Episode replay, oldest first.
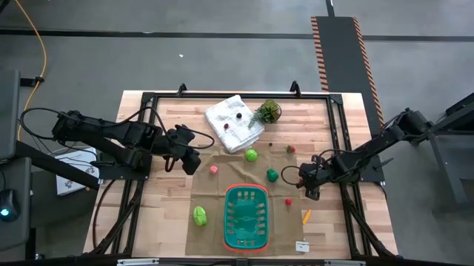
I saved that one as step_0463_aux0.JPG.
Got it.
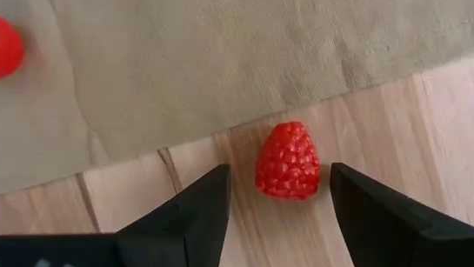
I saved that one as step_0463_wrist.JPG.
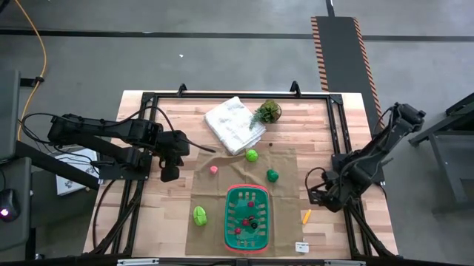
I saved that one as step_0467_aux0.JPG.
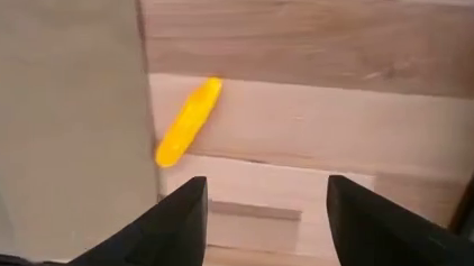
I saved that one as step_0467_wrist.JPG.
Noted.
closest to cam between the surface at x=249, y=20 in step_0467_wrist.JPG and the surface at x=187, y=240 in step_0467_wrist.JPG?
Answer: The surface at x=187, y=240 in step_0467_wrist.JPG
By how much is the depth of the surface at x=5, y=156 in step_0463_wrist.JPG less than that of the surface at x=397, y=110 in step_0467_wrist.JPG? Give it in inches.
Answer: 2.5 inches
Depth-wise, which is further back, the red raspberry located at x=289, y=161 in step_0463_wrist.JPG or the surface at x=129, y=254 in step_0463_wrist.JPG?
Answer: The red raspberry located at x=289, y=161 in step_0463_wrist.JPG
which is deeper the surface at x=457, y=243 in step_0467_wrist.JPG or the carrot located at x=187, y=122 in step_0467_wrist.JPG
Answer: The carrot located at x=187, y=122 in step_0467_wrist.JPG
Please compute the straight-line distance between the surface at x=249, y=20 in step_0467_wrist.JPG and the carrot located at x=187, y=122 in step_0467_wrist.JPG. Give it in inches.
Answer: 2.5 inches
